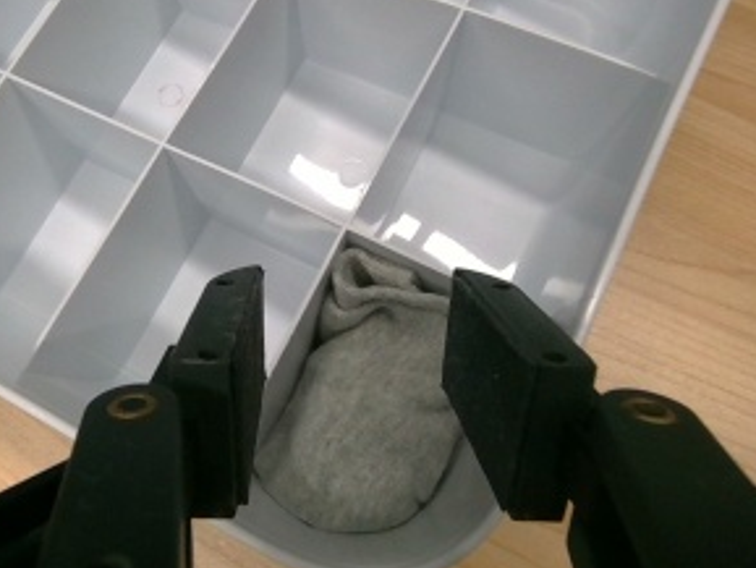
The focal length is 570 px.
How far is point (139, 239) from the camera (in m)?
0.181
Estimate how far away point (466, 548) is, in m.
0.112
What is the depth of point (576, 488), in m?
0.070
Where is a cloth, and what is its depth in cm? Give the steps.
Pixel: (354, 451)
Endpoints: (301, 373), (459, 437)
Span in pixels = √((459 - 301)² + (437 - 373)²) = 170 px
Actual span ≈ 4.9 cm
Distance = focal length · actual span / span in pixels = 570 · 4.9 / 170 = 16.4 cm
